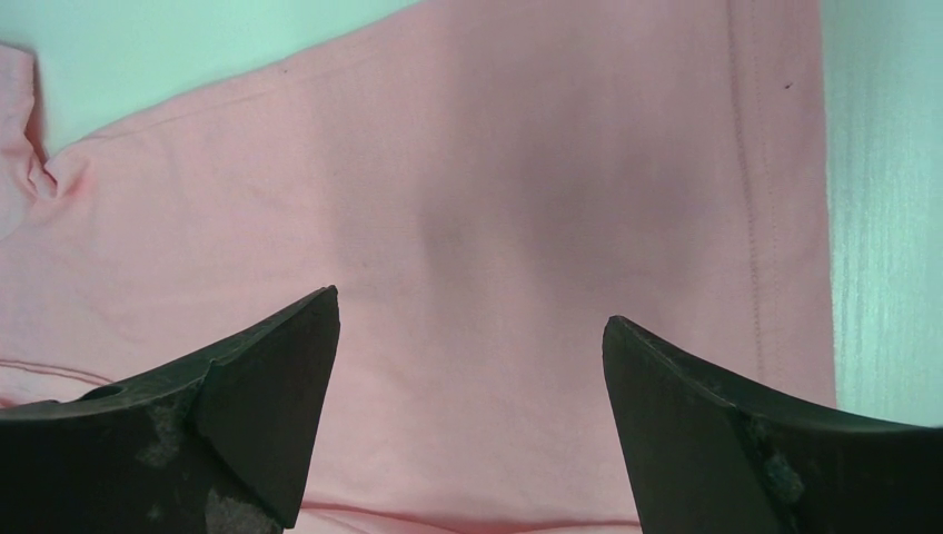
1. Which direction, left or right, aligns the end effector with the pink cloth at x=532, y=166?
Going by the photo, right.
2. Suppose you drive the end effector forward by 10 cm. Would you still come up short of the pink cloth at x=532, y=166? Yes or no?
No
